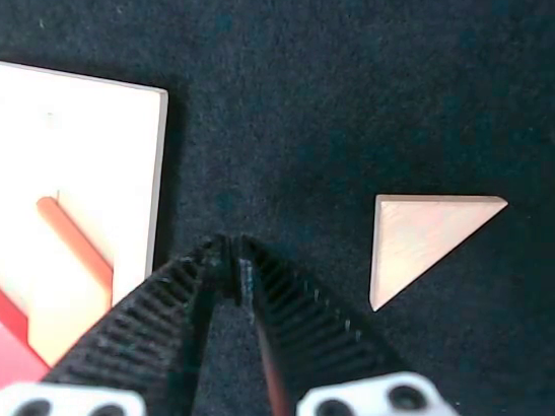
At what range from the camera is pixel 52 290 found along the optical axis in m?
0.144

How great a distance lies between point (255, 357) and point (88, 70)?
0.344ft

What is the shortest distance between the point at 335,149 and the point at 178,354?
74mm

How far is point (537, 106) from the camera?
5.17 inches

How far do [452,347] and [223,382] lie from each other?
3.03 inches

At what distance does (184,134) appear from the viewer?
0.133m

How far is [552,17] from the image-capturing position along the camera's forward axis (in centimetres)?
12.4

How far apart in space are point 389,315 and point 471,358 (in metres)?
0.032

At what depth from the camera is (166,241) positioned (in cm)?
14.4

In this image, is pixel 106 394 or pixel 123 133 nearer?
pixel 106 394

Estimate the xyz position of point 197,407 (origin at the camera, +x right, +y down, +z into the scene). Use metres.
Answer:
(-0.028, 0.070, 0.164)

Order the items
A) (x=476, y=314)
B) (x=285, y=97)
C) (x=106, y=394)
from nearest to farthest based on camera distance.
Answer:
1. (x=106, y=394)
2. (x=285, y=97)
3. (x=476, y=314)

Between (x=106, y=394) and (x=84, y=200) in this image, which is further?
(x=84, y=200)

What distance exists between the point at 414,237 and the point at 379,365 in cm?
5.7

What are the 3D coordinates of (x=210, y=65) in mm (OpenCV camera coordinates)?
(-19, -40, 127)

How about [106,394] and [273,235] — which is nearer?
[106,394]

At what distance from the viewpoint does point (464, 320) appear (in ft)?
0.502

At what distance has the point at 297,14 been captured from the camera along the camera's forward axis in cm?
12.3

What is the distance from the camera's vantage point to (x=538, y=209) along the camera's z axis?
5.55 inches

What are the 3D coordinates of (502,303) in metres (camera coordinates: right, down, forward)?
(0.071, 0.030, 0.151)

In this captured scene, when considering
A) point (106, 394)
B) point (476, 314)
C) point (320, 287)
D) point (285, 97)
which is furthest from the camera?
point (476, 314)

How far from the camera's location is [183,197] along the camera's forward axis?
0.140 m

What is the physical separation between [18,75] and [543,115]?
0.485 ft
